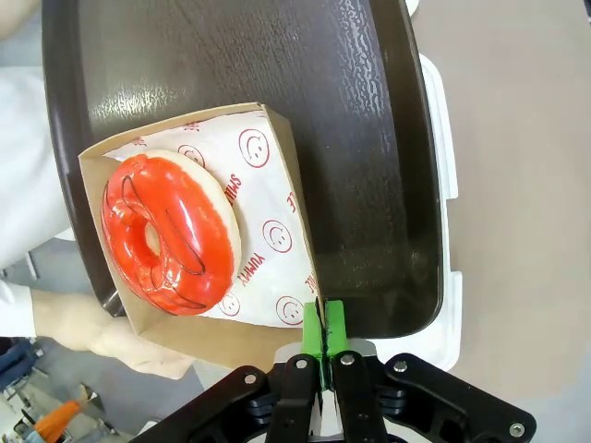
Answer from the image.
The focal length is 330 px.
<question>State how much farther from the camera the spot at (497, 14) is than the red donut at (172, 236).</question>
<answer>14.8 cm.</answer>
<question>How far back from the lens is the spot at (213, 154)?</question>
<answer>15.2 cm.</answer>
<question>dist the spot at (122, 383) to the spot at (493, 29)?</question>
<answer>326.9 cm.</answer>
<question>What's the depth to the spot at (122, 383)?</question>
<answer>249.3 cm.</answer>
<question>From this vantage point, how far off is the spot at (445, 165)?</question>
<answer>35.6 cm.</answer>
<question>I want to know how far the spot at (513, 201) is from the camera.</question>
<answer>36.7 cm.</answer>
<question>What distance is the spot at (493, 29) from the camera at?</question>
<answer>30.4 cm.</answer>
